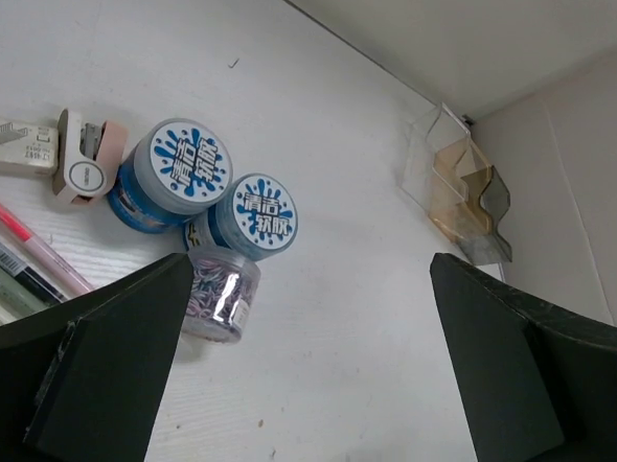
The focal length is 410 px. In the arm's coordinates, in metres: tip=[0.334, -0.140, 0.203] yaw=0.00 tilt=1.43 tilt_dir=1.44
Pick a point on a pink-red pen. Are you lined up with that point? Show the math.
Pink-red pen: pixel (36, 247)
Spot straight below the gripper: (117, 339)
Error right in the picture: about -0.063 m
Error up in the picture: about 0.045 m
Picture right, in the arm's axes = (cos(yaw), sin(yaw)) = (cos(0.00), sin(0.00)) = (1.000, 0.000)
Picture up, in the arm's axes = (-sin(yaw), cos(yaw)) = (0.000, 1.000)
Move = error right * picture right + error up * picture up = -0.063 * (1.000, 0.000) + 0.045 * (0.000, 1.000) = (-0.063, 0.045) m
Goal = tip + move = (0.334, -0.140) + (-0.063, 0.045) = (0.271, -0.095) m
Distance to move = sqrt((-0.063)^2 + 0.045^2) = 0.077 m
Lined up (within 0.02 m)? 0.077 >= 0.02, so no
